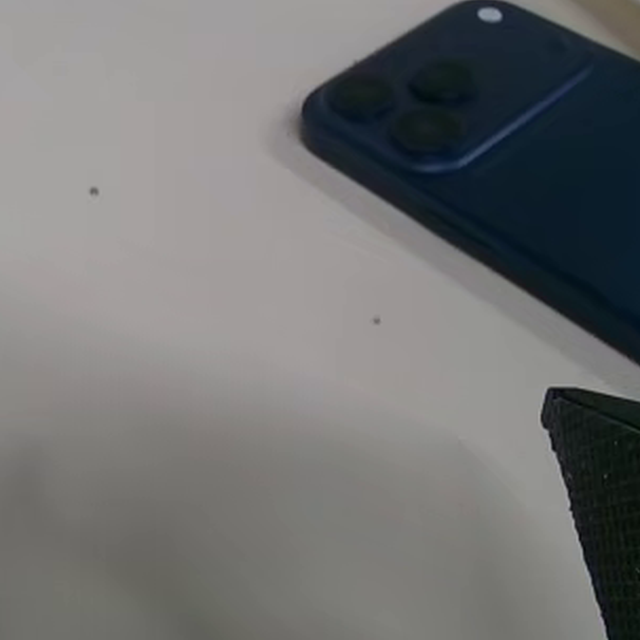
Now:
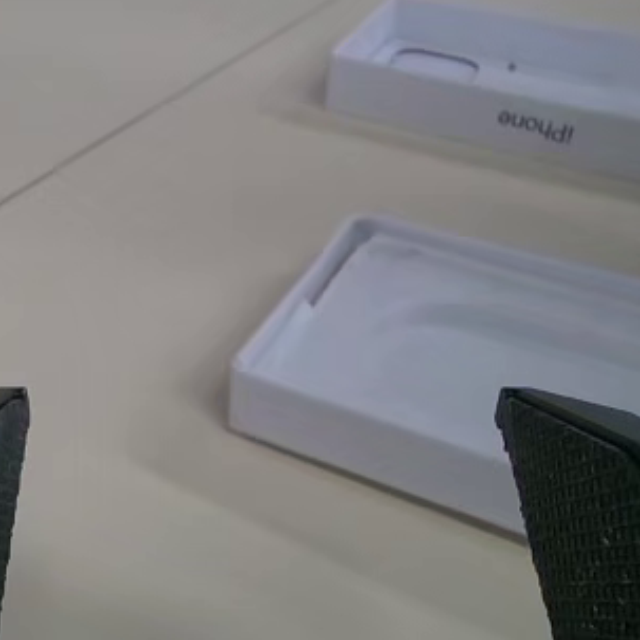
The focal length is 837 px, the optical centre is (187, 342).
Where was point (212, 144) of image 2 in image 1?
out of view
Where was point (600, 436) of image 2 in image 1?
on the gripper
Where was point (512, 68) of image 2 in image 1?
out of view
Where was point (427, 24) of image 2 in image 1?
out of view
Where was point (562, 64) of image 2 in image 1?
out of view
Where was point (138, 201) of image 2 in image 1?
out of view
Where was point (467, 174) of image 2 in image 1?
out of view
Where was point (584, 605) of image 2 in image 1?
on the gripper
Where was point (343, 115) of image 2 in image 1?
out of view
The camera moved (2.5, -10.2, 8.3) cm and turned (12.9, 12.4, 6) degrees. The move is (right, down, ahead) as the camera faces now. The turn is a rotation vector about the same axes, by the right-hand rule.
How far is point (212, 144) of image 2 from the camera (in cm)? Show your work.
In image 1: out of view, so can't triangulate
Depth by eye ≈ 35.6 cm
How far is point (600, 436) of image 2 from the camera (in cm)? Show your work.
In image 1: it moves with the camera, so can't triangulate
Depth by eye ≈ 8.2 cm
